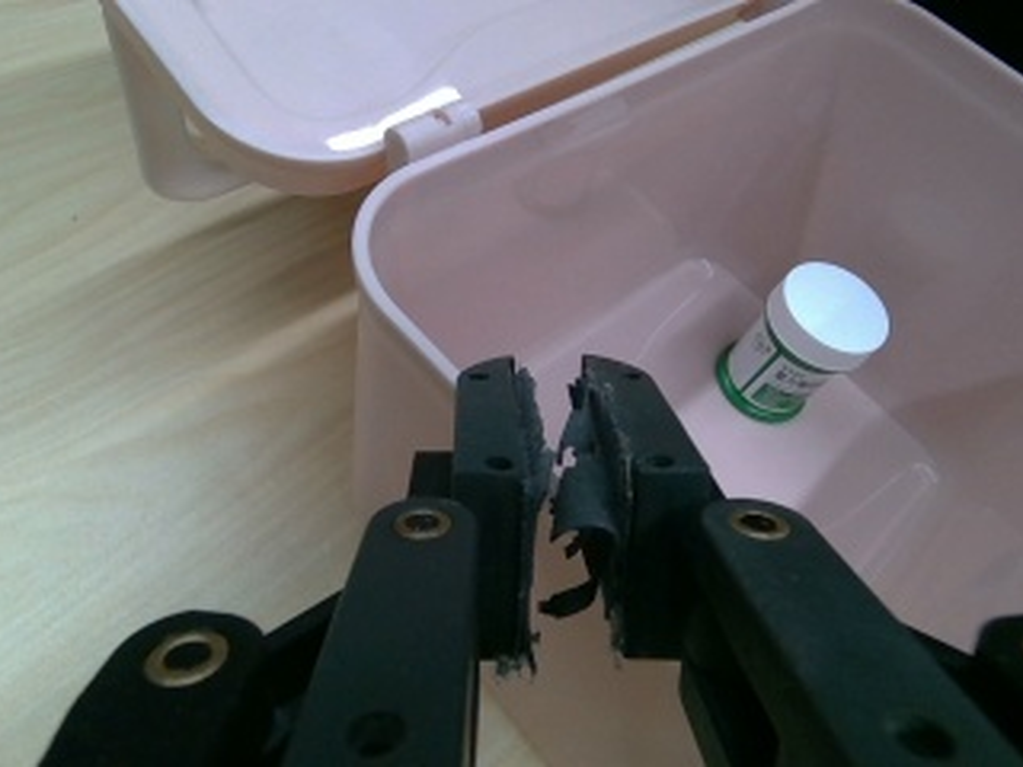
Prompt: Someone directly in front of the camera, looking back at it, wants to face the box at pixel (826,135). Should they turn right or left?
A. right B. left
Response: B. left

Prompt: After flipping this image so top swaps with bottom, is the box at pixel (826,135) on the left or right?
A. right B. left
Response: A. right

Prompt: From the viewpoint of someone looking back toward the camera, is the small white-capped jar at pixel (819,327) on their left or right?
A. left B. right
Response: A. left

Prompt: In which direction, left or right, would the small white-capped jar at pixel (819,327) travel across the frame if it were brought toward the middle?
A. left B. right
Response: A. left

